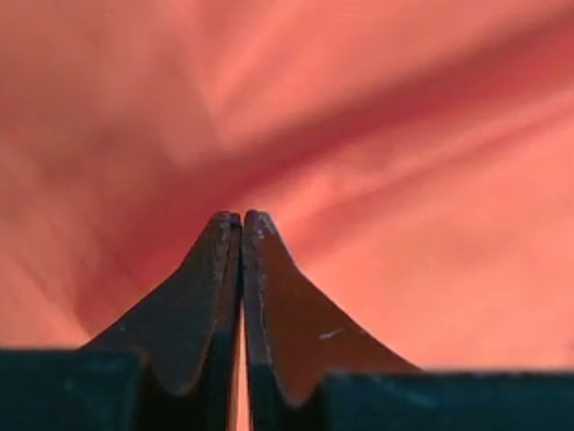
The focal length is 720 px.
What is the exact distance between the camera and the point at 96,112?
0.148 metres

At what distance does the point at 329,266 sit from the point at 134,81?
0.081m

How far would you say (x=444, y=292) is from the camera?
0.228 meters

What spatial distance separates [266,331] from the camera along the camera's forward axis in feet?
0.286

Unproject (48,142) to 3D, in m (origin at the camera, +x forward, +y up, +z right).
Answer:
(0.148, 0.015, -0.051)

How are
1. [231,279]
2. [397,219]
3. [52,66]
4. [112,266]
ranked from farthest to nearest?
[397,219] → [112,266] → [52,66] → [231,279]

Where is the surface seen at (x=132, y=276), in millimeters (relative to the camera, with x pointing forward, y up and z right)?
(178, -15, -38)

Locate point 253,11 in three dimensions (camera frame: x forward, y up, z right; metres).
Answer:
(0.149, 0.043, -0.007)

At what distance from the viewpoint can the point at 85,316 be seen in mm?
179

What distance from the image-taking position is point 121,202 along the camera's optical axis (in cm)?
16.4

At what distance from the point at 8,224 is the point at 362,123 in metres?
0.087

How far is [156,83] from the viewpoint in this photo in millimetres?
150

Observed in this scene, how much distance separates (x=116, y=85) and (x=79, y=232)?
0.124 feet

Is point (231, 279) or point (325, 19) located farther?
point (325, 19)

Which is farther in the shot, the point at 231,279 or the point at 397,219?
the point at 397,219

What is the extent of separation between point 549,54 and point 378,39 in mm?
53

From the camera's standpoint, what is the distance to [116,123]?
0.152m

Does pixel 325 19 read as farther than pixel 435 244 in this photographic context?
No

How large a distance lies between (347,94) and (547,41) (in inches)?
2.26

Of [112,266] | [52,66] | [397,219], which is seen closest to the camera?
[52,66]

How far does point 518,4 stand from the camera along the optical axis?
6.91 inches

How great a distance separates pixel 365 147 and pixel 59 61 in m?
0.080

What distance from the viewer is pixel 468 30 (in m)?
0.174
